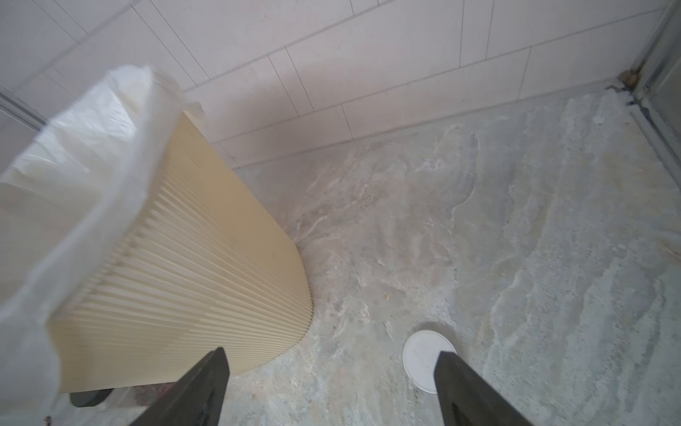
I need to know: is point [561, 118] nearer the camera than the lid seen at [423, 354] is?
nope
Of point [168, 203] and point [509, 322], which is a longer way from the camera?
Point [509, 322] lies farther out.
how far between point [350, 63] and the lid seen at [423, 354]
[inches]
~17.4 inches
